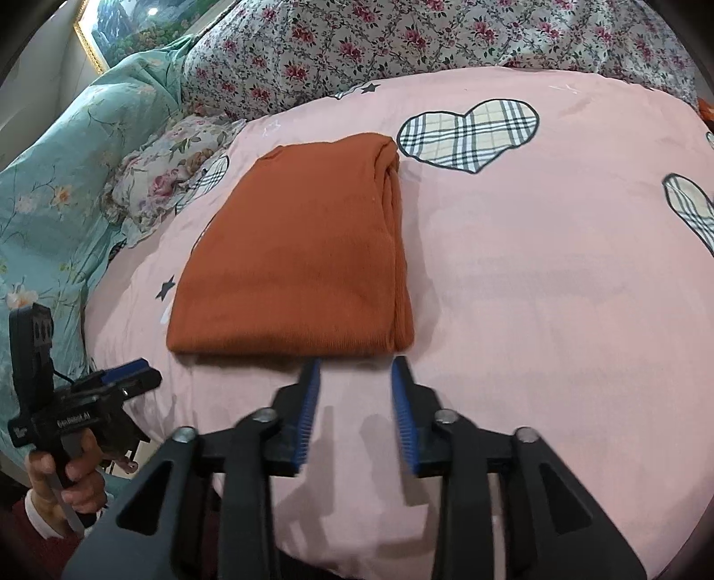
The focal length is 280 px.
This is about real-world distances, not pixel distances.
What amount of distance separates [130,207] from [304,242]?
0.679 m

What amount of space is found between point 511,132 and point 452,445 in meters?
0.356

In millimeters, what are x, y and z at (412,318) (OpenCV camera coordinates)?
(36, 14, 165)

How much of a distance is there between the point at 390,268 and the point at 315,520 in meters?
0.152

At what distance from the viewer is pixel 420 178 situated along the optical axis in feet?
0.903

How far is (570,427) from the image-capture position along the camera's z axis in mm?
91

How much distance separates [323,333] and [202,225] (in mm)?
387

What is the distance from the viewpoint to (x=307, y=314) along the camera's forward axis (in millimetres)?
173

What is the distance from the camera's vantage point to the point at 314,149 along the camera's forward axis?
13.08 inches

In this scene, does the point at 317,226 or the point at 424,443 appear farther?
the point at 317,226

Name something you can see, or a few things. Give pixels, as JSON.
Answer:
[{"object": "floral quilt", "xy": [401, 40]}, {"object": "teal floral cover", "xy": [67, 178]}]

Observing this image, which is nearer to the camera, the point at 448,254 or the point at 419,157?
the point at 448,254

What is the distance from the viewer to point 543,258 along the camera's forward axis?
14.8cm

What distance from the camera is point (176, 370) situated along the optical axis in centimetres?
23.4

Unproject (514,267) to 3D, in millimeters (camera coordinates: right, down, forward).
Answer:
(103, -18, 154)

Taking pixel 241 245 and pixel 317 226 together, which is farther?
pixel 241 245

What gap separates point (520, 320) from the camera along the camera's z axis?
133 millimetres

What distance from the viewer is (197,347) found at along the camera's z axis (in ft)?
0.682
